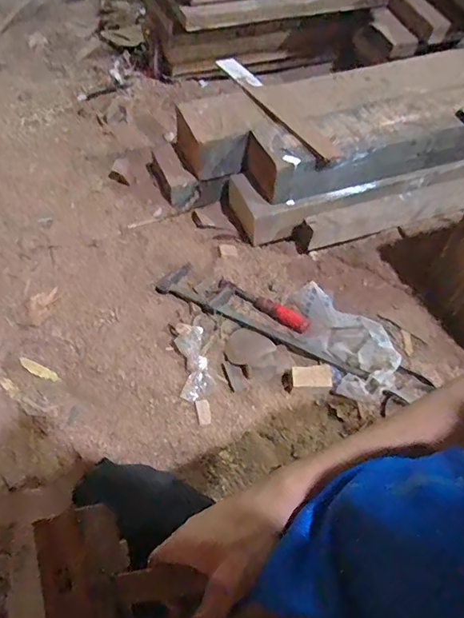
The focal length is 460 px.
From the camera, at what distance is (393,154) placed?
0.876 meters

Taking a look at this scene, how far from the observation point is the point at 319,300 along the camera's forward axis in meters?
0.744

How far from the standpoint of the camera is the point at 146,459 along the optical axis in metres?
0.600

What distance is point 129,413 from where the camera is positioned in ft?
2.131

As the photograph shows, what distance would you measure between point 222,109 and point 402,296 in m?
0.471

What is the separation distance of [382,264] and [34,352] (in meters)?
0.629

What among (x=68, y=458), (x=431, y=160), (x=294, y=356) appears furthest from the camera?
(x=431, y=160)

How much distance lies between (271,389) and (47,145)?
807mm

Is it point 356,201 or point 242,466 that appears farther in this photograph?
point 356,201

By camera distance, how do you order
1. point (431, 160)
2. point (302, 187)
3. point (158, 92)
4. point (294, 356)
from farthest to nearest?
1. point (158, 92)
2. point (431, 160)
3. point (302, 187)
4. point (294, 356)

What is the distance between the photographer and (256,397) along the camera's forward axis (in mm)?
664

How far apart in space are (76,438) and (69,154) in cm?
70.9

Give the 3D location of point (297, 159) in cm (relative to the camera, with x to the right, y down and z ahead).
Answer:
(10.9, -24.3, 81.1)

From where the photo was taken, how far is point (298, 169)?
0.817 m

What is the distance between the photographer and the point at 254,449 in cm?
62.2

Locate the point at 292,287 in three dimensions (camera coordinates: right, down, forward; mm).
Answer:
(106, -33, 823)

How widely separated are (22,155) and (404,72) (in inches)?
32.29

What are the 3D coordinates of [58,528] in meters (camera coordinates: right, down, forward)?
(-0.131, 0.165, 0.325)

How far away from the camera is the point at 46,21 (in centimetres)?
149.8

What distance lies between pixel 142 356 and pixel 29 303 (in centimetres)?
22.5

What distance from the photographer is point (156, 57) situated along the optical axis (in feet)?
4.324

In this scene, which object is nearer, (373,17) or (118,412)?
(118,412)
